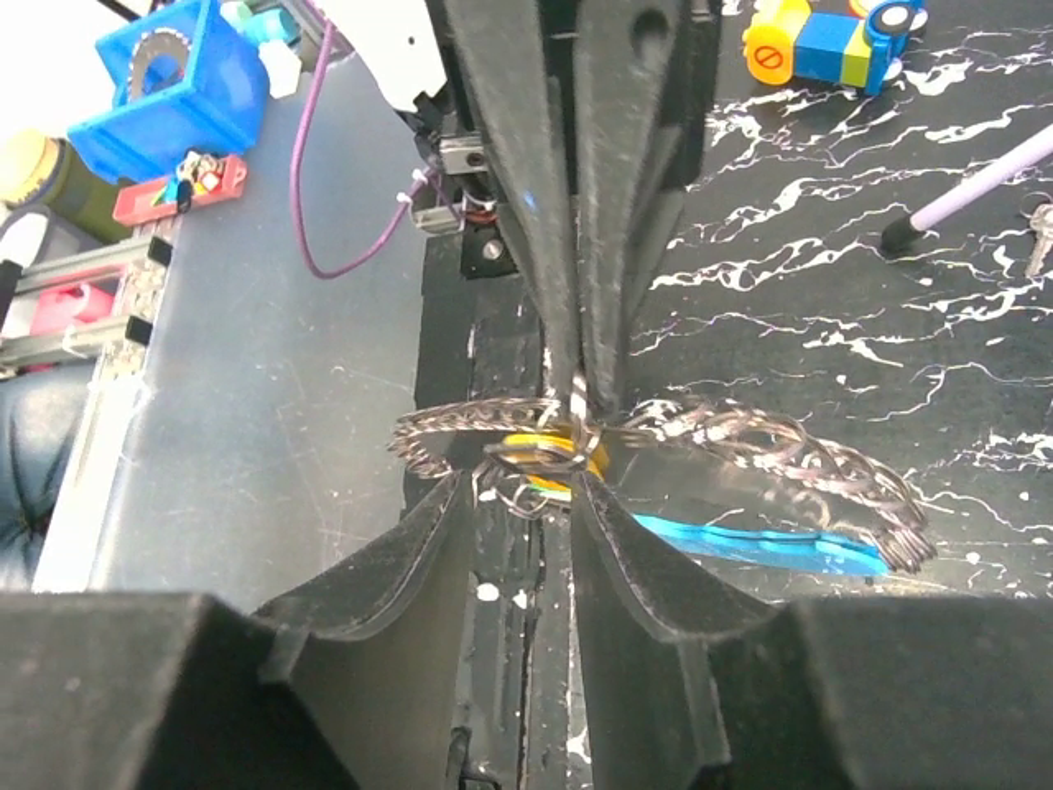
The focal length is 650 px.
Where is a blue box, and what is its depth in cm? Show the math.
Position in the image: (209, 114)
Edges: (69, 137), (256, 57)
Apparent span = sqrt((256 - 69)^2 + (137 - 57)^2) = 203 px
Real span ≈ 24.7 cm
Depth = focal length * real span / apparent span = 650 * 24.7 / 203 = 79.1 cm
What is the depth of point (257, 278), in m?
0.725
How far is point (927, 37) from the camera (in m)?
0.507
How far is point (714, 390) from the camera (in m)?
0.483
